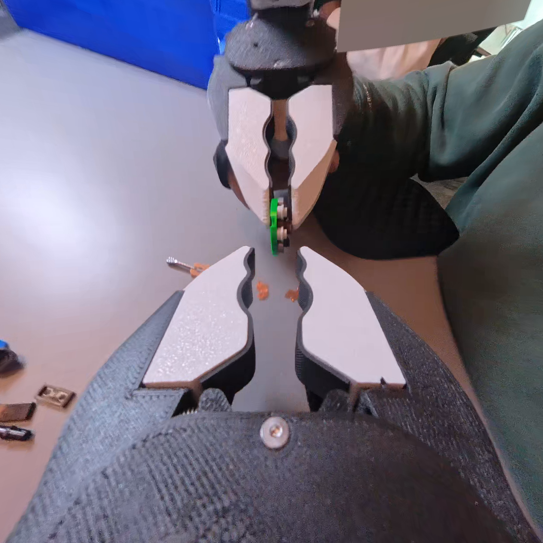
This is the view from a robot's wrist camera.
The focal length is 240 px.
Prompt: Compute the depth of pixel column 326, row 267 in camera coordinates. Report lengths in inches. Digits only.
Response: 4.3

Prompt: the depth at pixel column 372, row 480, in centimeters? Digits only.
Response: 4.4

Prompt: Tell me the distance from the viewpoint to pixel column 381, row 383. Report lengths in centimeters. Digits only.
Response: 6.3

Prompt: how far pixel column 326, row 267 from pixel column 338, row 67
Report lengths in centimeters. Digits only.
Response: 13.8

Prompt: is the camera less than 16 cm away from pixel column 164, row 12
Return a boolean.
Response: False

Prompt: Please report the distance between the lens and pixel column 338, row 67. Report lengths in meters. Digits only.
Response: 0.152

